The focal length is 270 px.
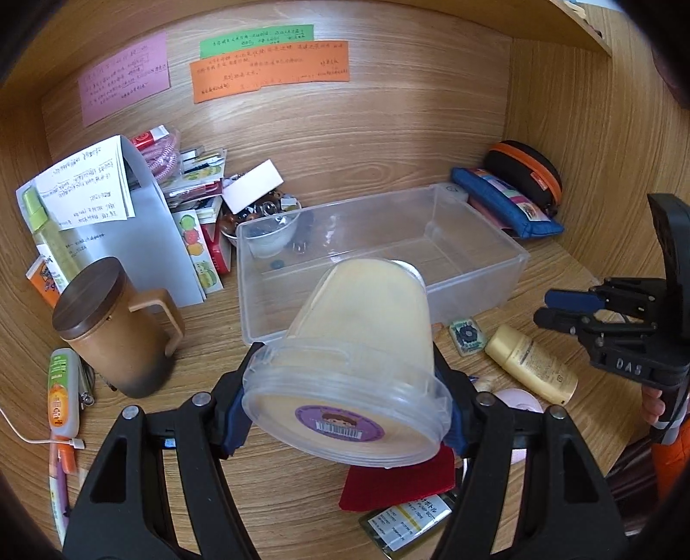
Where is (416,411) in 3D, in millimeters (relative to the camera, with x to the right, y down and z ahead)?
(20, 37, 65)

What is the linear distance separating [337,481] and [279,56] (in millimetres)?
440

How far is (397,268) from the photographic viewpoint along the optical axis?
0.388ft

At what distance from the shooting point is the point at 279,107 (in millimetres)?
287

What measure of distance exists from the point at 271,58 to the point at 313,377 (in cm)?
35.6

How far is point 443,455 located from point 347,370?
11.6 centimetres

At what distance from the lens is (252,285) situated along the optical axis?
0.216m

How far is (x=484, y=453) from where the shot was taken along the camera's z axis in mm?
51

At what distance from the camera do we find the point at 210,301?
0.283 m

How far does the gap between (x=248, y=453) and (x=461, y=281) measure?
0.214m

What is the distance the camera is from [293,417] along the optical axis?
7.9cm

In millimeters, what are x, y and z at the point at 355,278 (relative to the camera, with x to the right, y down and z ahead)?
(4, 0, 109)

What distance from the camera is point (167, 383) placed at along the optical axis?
202mm

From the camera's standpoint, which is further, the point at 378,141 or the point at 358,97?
the point at 378,141

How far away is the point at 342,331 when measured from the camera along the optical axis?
85 millimetres

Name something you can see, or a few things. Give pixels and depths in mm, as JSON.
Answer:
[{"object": "red cloth", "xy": [397, 482], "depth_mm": 122}, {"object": "translucent rectangular bin", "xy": [474, 258], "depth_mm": 289}]

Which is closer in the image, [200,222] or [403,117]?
[200,222]

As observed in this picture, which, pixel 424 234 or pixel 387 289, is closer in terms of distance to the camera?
pixel 387 289
